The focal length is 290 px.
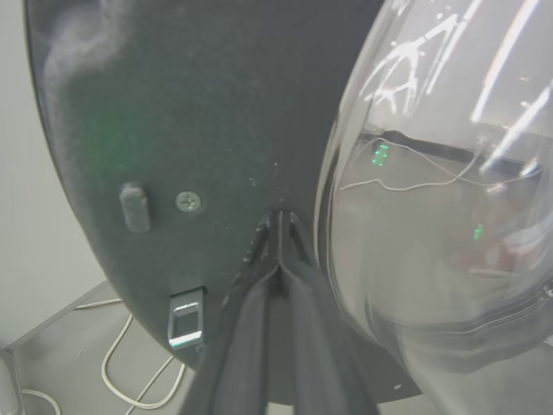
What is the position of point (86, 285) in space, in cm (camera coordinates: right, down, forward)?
(-40.8, 16.8, 64.0)

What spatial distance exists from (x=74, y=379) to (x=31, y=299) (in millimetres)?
171

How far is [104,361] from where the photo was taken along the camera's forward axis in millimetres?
583

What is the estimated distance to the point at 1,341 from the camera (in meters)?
0.527

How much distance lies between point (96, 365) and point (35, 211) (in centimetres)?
31.7

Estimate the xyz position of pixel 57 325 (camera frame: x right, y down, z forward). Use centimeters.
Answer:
(-47.5, 25.6, 64.4)

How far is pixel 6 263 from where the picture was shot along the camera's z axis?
489mm

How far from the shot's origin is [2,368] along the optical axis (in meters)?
0.493

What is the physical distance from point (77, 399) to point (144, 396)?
117 mm

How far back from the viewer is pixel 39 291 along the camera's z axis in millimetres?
556

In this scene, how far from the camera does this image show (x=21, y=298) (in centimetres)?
53.2

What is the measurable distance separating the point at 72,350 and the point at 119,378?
0.126 m

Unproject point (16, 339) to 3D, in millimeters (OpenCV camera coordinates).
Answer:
(-490, 249, 554)

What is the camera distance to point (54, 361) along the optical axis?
1.908 ft

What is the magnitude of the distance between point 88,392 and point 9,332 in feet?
0.595

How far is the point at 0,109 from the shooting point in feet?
1.318

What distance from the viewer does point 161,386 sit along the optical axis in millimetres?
563
